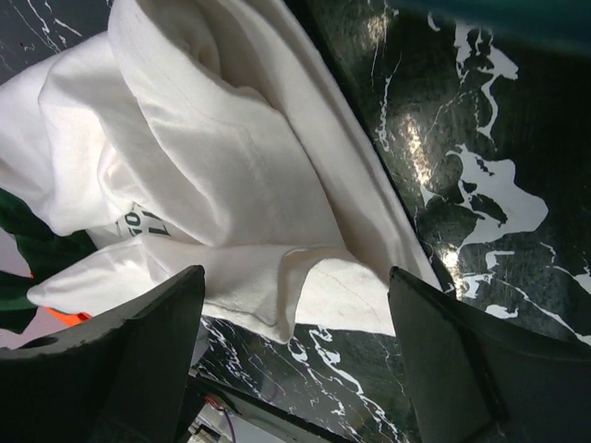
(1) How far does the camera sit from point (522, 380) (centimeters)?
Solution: about 6.0 cm
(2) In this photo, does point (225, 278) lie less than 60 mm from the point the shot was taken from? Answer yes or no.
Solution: no
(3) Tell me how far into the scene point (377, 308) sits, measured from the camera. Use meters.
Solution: about 0.174 m
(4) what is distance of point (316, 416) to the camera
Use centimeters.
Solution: about 43.1 cm
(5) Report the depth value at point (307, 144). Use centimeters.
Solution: about 14.6 cm
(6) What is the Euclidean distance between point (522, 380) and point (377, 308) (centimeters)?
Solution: about 11.5 cm
